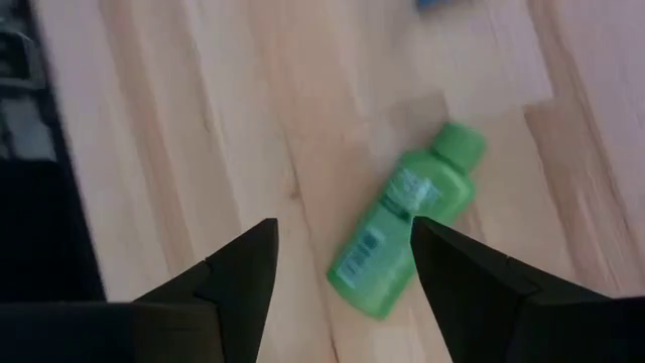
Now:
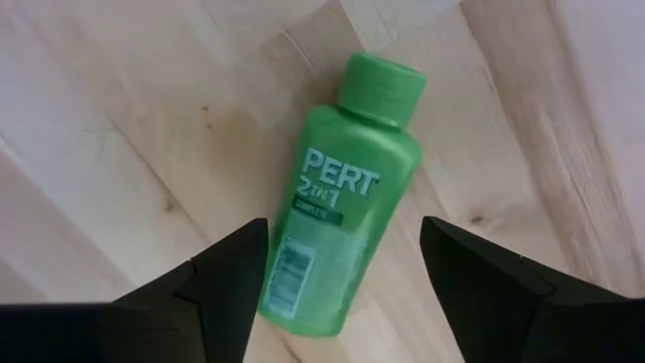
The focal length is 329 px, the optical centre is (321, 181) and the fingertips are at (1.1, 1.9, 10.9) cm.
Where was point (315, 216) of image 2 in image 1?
[393, 211]
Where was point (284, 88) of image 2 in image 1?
[394, 134]
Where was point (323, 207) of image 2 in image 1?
[399, 205]
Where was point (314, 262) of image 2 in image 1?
[381, 245]
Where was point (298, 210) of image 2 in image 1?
[383, 205]
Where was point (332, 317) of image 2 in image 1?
[383, 296]
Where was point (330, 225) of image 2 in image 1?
[400, 220]
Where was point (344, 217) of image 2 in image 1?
[409, 215]
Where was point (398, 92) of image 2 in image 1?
[466, 146]
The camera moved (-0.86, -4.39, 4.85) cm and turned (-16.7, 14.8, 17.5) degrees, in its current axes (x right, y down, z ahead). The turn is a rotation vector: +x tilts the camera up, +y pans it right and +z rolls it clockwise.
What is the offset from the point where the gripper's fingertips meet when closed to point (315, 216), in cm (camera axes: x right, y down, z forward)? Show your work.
Match in image 1: (393, 211)
Lens distortion: small
Without the rotation = (393, 211) rotated by (16.7, -14.8, -17.5) degrees = (299, 105)
Parallax in y = 105 - 216 = -111 px
Pixels from centre = 105 - 181 = -76 px
Depth = (focal length * move down - pixels from centre * move ahead) / parallax = (329 * (-4.39) - (-76) * 4.85) / (-111) = (-1444.31 - (-368.6)) / (-111) = -1075.71 / (-111) = 9.7 cm
Right of the camera = (x - centre x) * depth / focal length = (315 - 321) * 9.7 / 329 = -0.2 cm
Down from the camera = (y - centre y) * depth / focal length = (216 - 181) * 9.7 / 329 = 1.0 cm
Offset = (right, down, depth) - fingertips = (-0.2, 1.0, 9.7) - (1.1, 1.9, 10.9) = (-1.3, -0.9, -1.2) cm
Between the fingers? maybe
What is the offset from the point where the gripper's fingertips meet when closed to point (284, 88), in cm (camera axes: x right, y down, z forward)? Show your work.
Match in image 1: (394, 134)
Lens distortion: small
Without the rotation = (394, 134) rotated by (16.7, -14.8, -17.5) degrees = (277, 23)
Parallax in y = 23 - 88 = -65 px
Pixels from centre = 23 - 181 = -158 px
Depth = (focal length * move down - pixels from centre * move ahead) / parallax = (329 * (-4.39) - (-158) * 4.85) / (-65) = (-1444.31 - (-766.3)) / (-65) = -678.01 / (-65) = 10.4 cm
Right of the camera = (x - centre x) * depth / focal length = (284 - 321) * 10.4 / 329 = -1.2 cm
Down from the camera = (y - centre y) * depth / focal length = (88 - 181) * 10.4 / 329 = -2.9 cm
Offset = (right, down, depth) - fingertips = (-1.2, -2.9, 10.4) - (1.1, 1.9, 10.9) = (-2.3, -4.8, -0.5) cm
Between the fingers? no
